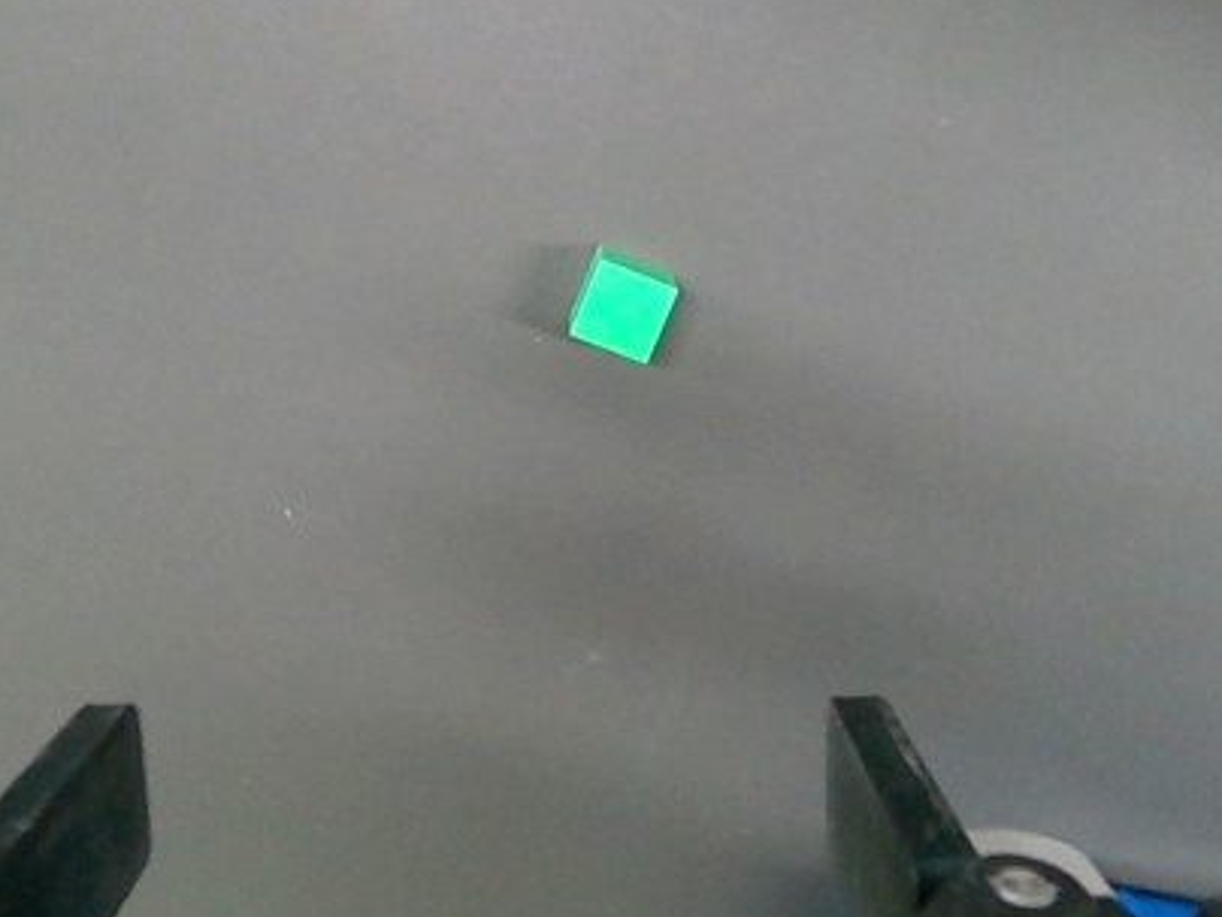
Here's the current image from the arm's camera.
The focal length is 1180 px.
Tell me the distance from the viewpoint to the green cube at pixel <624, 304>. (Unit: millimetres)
Approximately 490 mm.
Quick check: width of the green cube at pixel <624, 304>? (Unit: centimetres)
Close to 3.8 cm.
